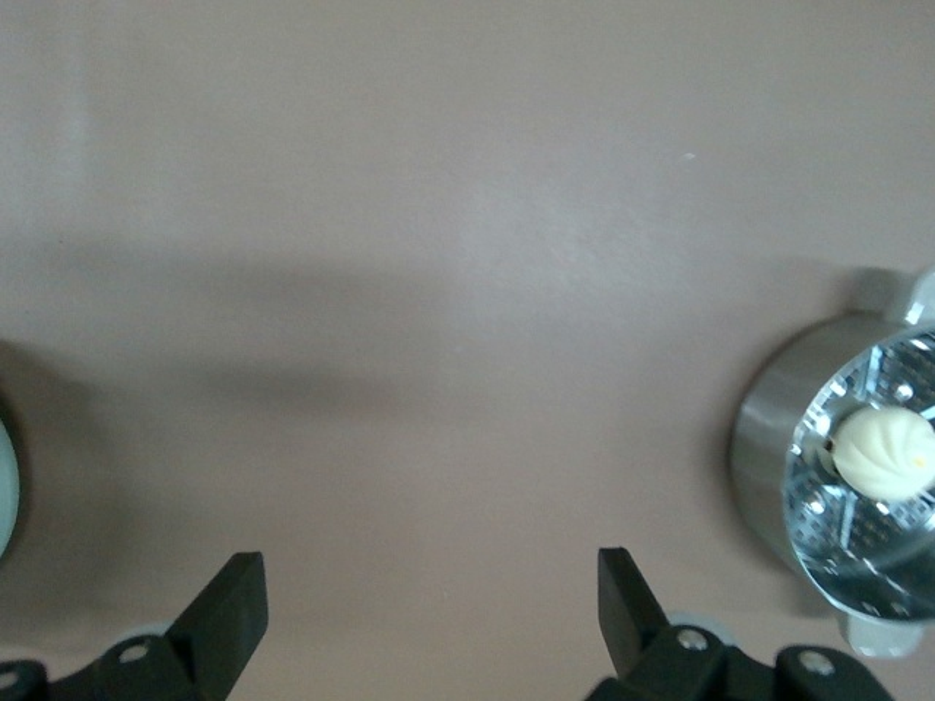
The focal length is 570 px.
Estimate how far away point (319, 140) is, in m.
0.423
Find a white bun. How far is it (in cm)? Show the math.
Position in the image: (883, 450)
Endpoints: (882, 408), (882, 501)
Size in the image = 501 - 408 = 93 px
True size ≈ 7.7 cm
Depth = focal length · true size / size in the image = 570 · 7.7 / 93 = 47.2 cm
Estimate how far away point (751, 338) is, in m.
0.474
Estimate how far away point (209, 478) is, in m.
0.459
